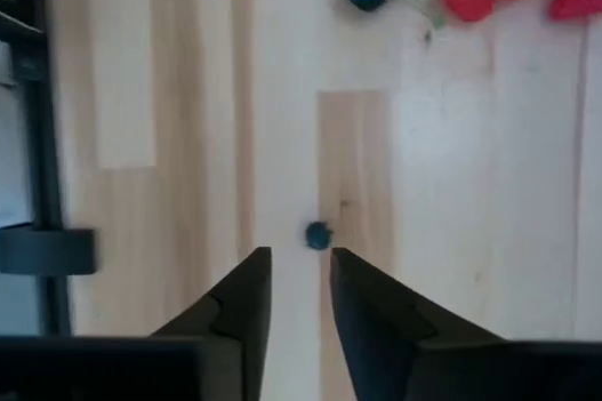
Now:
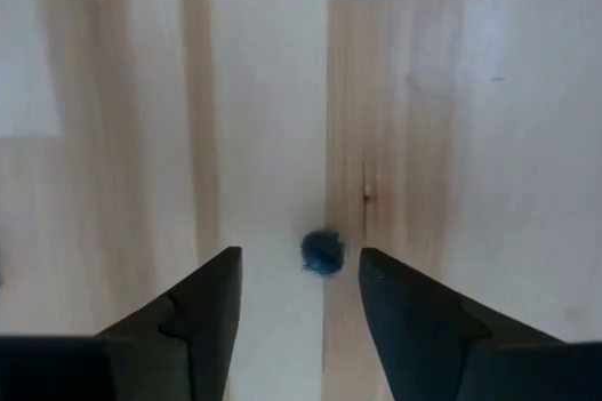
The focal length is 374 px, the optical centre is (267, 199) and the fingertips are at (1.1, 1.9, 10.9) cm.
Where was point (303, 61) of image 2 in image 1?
[303, 127]
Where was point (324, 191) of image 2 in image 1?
[317, 199]
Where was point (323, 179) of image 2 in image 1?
[316, 193]
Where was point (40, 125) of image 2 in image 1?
[143, 160]
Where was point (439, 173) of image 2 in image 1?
[387, 189]
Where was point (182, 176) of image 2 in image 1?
[230, 192]
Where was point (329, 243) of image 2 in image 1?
[321, 230]
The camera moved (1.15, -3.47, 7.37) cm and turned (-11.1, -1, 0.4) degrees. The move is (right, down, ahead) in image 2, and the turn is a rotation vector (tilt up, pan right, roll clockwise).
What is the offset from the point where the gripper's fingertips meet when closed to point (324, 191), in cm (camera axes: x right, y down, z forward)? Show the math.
Match in image 1: (317, 199)
Lens distortion: small
With the camera's turn undone = (317, 199) rotated by (11.1, 1, -0.4) degrees = (324, 125)
Disparity in y = 125 - 191 = -66 px
Pixels from centre = 125 - 199 = -74 px
Depth = (focal length * move down - pixels from centre * move ahead) / disparity = (374 * (-3.47) - (-74) * 7.37) / (-66) = (-1297.78 - (-545.38)) / (-66) = -752.4 / (-66) = 11.4 cm
Right of the camera = (x - centre x) * depth / focal length = (324 - 267) * 11.4 / 374 = 1.7 cm
Down from the camera = (y - centre y) * depth / focal length = (191 - 199) * 11.4 / 374 = -0.2 cm
From the fingertips = (right, down, depth) - fingertips = (1.7, -0.2, 11.4) - (1.1, 1.9, 10.9) = (0.6, -2.1, 0.5) cm
Between the fingers? maybe
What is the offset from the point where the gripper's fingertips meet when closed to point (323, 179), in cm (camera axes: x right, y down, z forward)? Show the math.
Match in image 1: (316, 193)
Lens distortion: small
With the camera's turn undone = (316, 193) rotated by (11.1, 1, -0.4) degrees = (324, 119)
Disparity in y = 119 - 179 = -60 px
Pixels from centre = 119 - 199 = -80 px
Depth = (focal length * move down - pixels from centre * move ahead) / disparity = (374 * (-3.47) - (-80) * 7.37) / (-60) = (-1297.78 - (-589.6)) / (-60) = -708.18 / (-60) = 11.8 cm
Right of the camera = (x - centre x) * depth / focal length = (323 - 267) * 11.8 / 374 = 1.8 cm
Down from the camera = (y - centre y) * depth / focal length = (179 - 199) * 11.8 / 374 = -0.6 cm
From the fingertips = (right, down, depth) - fingertips = (1.8, -0.6, 11.8) - (1.1, 1.9, 10.9) = (0.7, -2.5, 0.9) cm
Between the fingers? no
